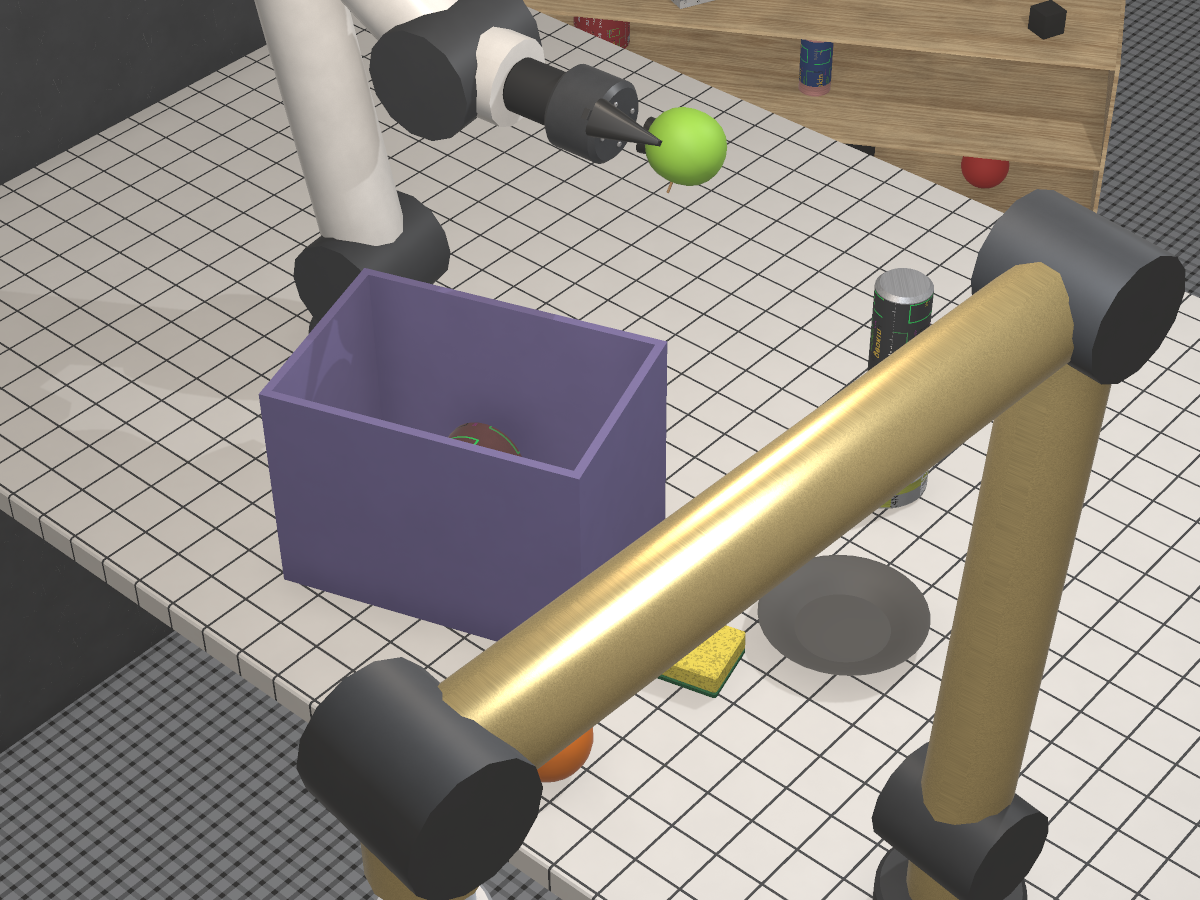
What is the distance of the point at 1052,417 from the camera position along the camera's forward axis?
1457 millimetres

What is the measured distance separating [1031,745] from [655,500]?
16.17 inches

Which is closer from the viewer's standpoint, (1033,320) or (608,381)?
(1033,320)

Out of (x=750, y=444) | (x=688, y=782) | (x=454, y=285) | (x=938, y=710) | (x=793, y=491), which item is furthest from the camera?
(x=454, y=285)

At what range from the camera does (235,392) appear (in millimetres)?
2310

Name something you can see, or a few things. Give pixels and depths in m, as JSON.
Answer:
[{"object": "plate", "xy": [845, 616], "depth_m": 2.049}]

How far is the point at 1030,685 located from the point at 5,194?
1464mm

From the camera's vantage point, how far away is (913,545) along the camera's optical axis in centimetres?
212.6

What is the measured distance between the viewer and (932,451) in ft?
4.41

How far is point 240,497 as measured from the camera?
2.19 meters

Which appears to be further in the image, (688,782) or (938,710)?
(688,782)

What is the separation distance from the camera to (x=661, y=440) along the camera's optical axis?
2067mm

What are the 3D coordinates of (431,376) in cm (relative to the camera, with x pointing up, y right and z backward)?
(6.9, -15.9, -213.8)

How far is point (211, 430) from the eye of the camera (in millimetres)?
2265

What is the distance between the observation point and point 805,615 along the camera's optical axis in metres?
2.05

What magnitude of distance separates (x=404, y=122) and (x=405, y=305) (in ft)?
0.55

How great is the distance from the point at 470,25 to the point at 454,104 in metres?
0.07

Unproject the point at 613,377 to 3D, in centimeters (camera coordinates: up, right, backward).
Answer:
(6.5, 1.2, -204.8)
